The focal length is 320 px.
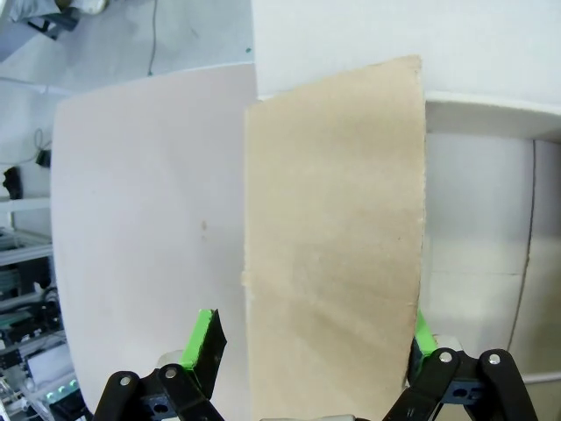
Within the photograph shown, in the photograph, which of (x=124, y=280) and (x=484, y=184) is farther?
(x=124, y=280)

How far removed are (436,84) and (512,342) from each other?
258 millimetres

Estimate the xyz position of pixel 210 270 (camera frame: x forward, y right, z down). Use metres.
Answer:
(0.339, -0.076, 0.060)

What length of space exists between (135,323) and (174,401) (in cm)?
36.3

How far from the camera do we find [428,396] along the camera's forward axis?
0.074 m

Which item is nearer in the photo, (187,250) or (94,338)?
(187,250)

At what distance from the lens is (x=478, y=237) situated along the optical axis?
248 millimetres

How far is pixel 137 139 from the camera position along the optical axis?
35.8 cm

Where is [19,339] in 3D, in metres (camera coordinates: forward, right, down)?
(1.217, -1.429, 0.683)

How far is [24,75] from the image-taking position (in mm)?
1771

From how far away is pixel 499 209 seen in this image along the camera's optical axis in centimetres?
23.9

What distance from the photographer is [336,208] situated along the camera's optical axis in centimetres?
15.1

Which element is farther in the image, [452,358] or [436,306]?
[436,306]

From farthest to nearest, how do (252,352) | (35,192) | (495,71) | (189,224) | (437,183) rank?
(35,192)
(189,224)
(437,183)
(252,352)
(495,71)

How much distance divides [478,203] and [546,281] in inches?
4.38

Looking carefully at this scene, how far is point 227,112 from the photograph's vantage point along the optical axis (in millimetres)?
316

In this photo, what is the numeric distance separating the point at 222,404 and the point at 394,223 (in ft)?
1.171

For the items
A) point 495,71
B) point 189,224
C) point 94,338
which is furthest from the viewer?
point 94,338

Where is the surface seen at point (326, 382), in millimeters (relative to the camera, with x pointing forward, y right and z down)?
(161, 26, 95)

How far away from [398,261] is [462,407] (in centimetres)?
22.3

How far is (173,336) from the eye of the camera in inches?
14.47

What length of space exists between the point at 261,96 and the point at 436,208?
17.8 cm

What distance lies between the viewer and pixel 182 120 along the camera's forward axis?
1.098 feet
